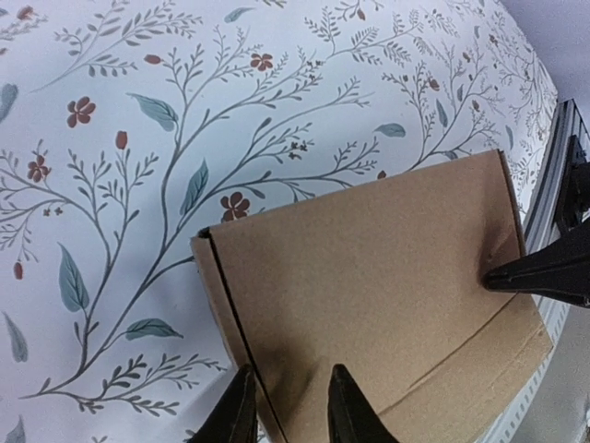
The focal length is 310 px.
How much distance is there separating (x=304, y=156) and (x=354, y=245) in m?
0.072

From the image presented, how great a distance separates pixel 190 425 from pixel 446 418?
0.127 metres

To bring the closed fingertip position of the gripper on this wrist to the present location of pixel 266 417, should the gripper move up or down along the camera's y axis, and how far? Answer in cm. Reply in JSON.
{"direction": "down", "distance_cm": 1.8}

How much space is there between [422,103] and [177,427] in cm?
26.0

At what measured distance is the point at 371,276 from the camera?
116 mm

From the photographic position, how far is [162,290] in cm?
13.5

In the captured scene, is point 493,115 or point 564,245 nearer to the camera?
point 564,245

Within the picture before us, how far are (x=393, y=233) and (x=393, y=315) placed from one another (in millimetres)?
33

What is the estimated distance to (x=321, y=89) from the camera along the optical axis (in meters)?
0.180

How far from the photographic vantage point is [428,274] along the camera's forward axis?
0.128 meters

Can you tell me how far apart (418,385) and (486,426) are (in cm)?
6.4

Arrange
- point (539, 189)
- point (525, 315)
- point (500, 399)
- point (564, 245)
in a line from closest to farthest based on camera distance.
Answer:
point (564, 245)
point (500, 399)
point (525, 315)
point (539, 189)

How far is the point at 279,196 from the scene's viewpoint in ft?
0.531

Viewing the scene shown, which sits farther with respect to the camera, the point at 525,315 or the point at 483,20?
the point at 483,20

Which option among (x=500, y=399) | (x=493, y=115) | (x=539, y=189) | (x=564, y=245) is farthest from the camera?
(x=539, y=189)

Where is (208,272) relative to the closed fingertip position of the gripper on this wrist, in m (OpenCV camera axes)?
(-0.027, -0.035, 0.003)

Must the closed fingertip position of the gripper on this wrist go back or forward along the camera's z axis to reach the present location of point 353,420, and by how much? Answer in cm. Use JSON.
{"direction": "back", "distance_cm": 3.1}

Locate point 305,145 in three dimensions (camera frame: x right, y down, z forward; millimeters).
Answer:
(8, -39, 171)

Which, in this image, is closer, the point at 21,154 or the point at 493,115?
the point at 21,154

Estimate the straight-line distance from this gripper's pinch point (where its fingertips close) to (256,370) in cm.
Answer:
1.3

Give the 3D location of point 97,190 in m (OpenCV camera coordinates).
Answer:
(-0.092, -0.012, 0.129)

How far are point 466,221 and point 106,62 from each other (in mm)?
206

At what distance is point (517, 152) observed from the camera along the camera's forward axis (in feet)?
0.855

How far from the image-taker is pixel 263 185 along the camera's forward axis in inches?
6.27

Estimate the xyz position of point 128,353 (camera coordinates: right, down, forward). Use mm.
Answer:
(-77, 64, 125)

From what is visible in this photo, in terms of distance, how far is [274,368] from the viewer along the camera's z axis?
98 millimetres

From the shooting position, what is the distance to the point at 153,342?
0.130 metres
